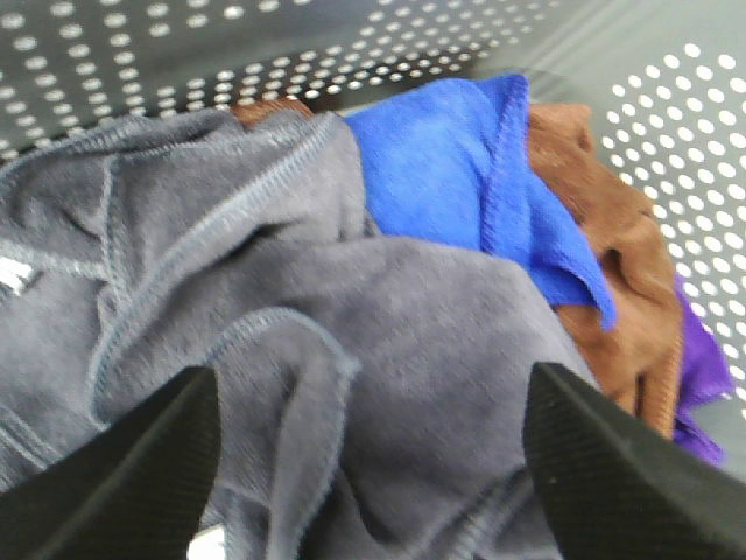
Should the jaws be shifted right to match up with the charcoal-grey terry towel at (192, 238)? No.
How far should the end effector advance along its axis to be level with the charcoal-grey terry towel? Report lengths in metres. Tell me briefly. Roughly 0.051 m ahead of the tips.
